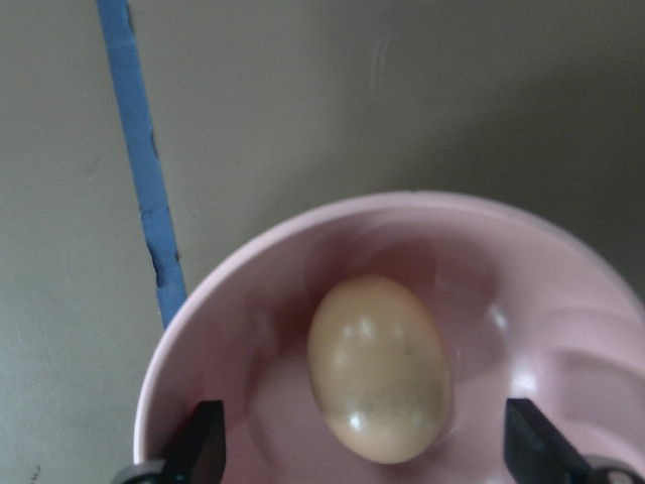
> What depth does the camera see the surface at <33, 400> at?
6.7 in
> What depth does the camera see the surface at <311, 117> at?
6.0 in
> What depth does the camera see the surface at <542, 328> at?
5.4 in
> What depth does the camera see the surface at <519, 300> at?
5.5 in
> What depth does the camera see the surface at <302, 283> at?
5.6 in
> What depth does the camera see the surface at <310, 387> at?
5.7 in
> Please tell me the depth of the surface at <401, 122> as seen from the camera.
6.0 in
